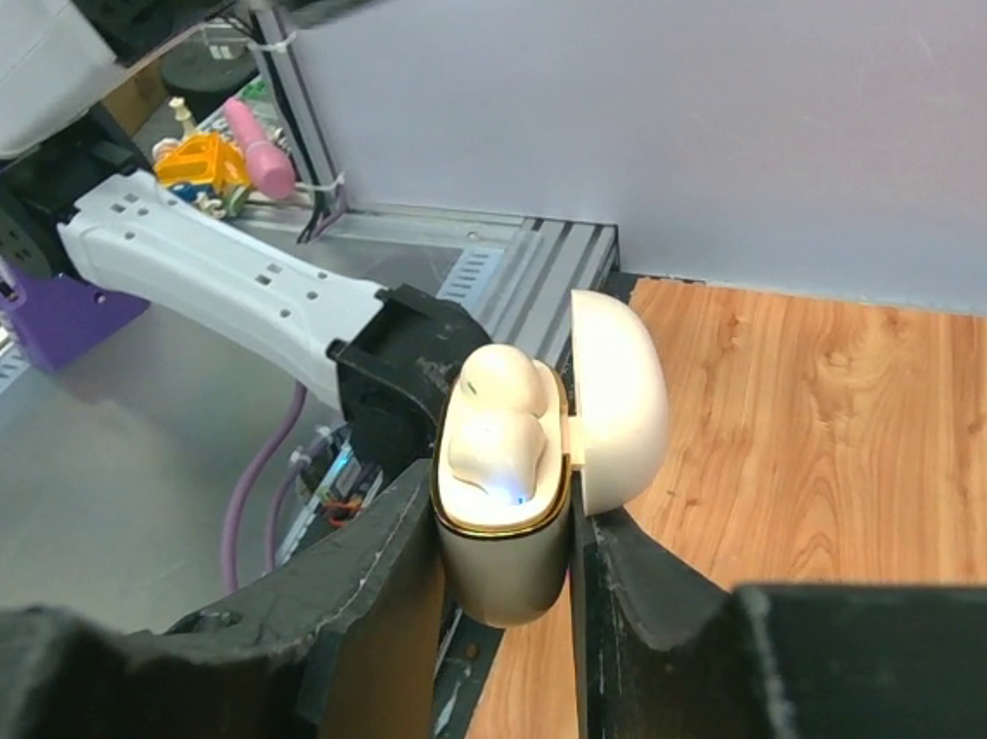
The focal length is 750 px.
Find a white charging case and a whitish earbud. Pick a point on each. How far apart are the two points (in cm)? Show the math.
White charging case: pixel (506, 535), depth ≈ 10.9 cm
Whitish earbud: pixel (497, 445), depth ≈ 11.1 cm
Offset across the image ≈ 1.3 cm
Depth offset = 11.1 − 10.9 = 0.2 cm
Distance = √(offset across the image² + depth offset²) = √(1.3² + 0.2²) = 1.3 cm
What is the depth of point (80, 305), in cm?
63.9
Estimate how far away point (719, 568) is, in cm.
44.6
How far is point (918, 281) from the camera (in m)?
0.616
